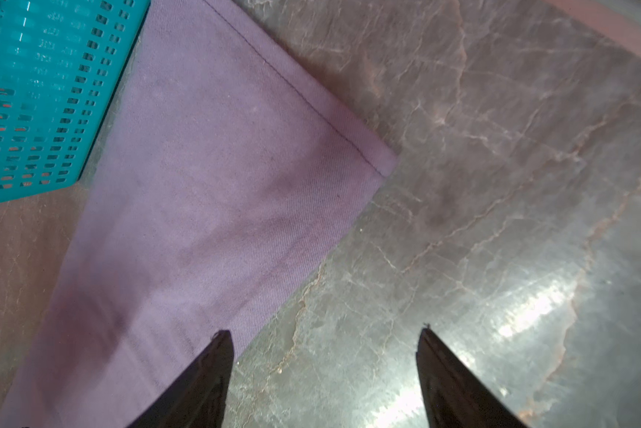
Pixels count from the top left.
1. Do you know how far the fingertips are from the teal perforated basket @ (x=54, y=41) in millimetres? Digits only.
272
2. how far do I still have to push forward to be even with the cloth @ (x=243, y=170)
[millimetres] Digits only.
118
3. Does the end effector need a leftward or rightward shift to align with the cloth @ (x=243, y=170)?
left
